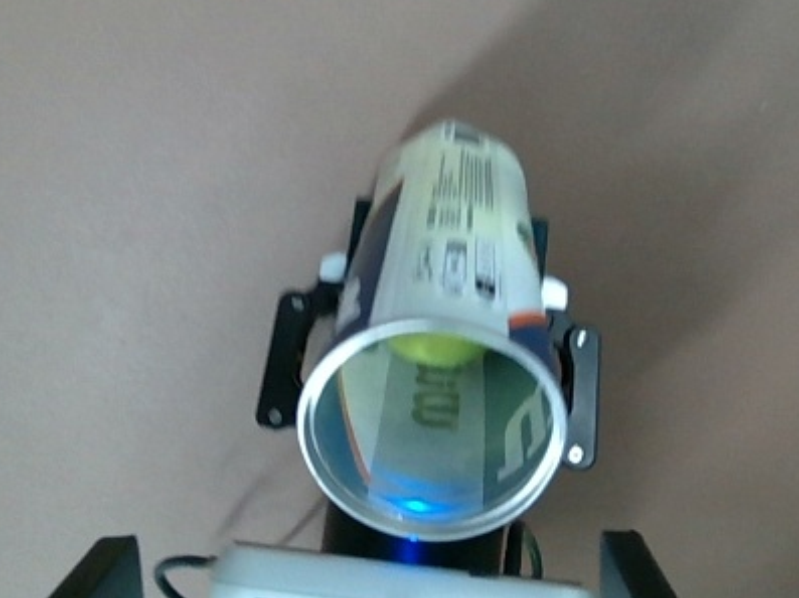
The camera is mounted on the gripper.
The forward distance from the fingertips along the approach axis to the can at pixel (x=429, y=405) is 12.2 centimeters.
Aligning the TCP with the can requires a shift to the right.
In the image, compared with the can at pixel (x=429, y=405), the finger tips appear lower.
